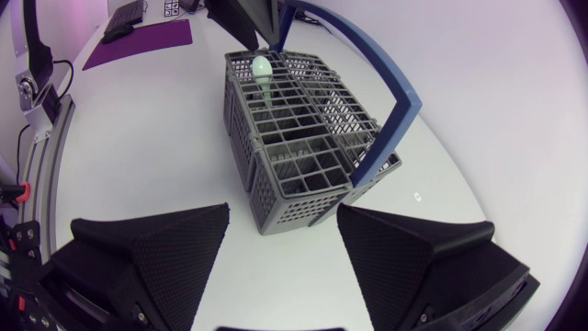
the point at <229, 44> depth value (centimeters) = 50.9
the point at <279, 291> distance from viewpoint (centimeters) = 20.6
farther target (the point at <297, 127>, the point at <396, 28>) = point at <396, 28>
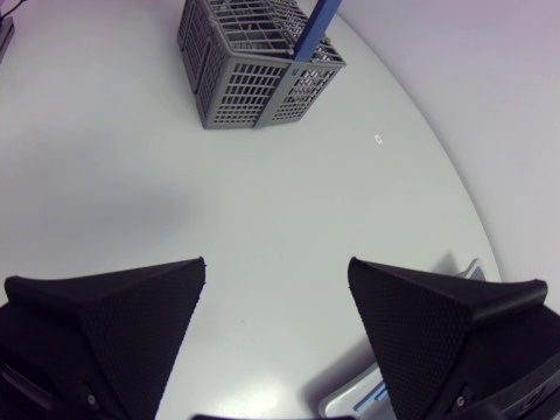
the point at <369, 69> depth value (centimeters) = 56.0
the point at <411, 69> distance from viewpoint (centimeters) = 57.9
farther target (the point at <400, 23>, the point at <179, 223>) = point at <400, 23>
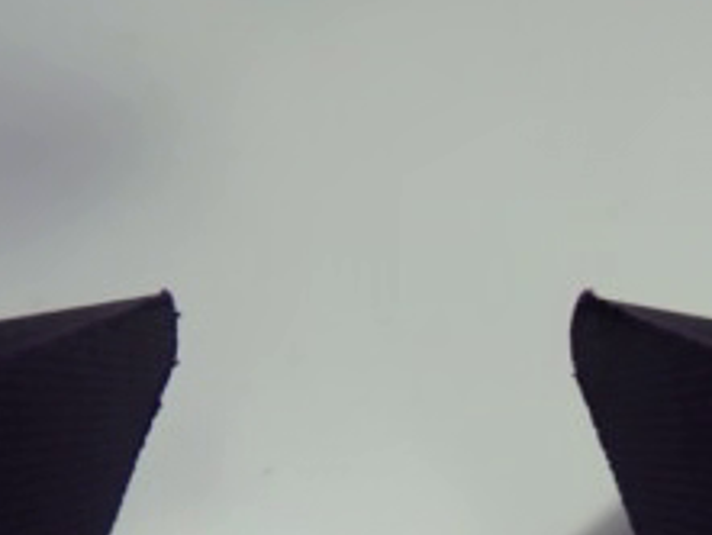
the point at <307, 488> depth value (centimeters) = 25.9
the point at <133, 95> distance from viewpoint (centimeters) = 26.9
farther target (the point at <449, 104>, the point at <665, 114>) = point at <665, 114>
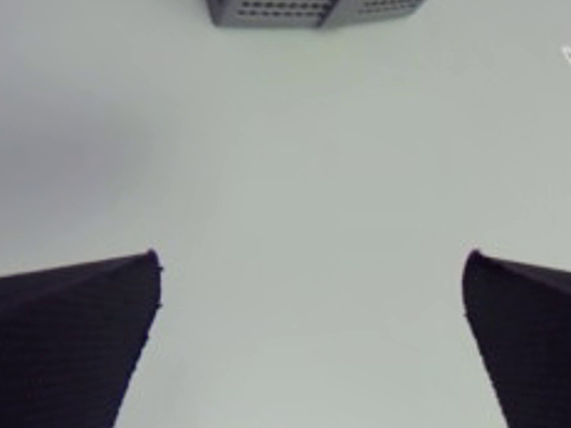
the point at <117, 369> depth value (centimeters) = 9.4
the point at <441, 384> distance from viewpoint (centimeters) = 28.4
